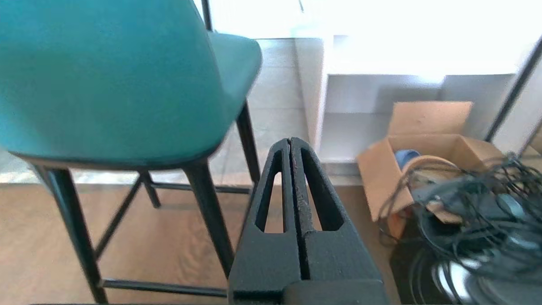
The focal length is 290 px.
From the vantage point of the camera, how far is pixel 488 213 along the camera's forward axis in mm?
582

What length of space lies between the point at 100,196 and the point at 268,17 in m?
2.012

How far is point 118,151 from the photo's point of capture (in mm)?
368

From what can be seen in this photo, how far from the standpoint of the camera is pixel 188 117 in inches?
14.04

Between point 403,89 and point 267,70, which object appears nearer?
point 403,89

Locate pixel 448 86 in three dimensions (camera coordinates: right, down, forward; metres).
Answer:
(0.711, -0.265, 1.153)

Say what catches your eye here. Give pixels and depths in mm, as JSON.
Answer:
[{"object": "cardboard box", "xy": [426, 141], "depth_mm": 973}]

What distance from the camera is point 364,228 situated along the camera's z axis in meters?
0.953

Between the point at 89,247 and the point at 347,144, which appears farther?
the point at 347,144

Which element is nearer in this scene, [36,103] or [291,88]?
[36,103]

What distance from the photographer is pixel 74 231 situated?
22.84 inches

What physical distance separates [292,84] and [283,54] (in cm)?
56.4

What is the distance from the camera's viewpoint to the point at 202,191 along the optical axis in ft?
1.594

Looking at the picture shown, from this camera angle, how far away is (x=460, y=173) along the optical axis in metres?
0.855

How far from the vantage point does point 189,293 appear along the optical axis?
69.0 cm

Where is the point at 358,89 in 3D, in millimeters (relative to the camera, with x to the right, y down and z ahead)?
(377, -269, 1240)

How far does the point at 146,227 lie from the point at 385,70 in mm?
918

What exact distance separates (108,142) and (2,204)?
110.0 cm
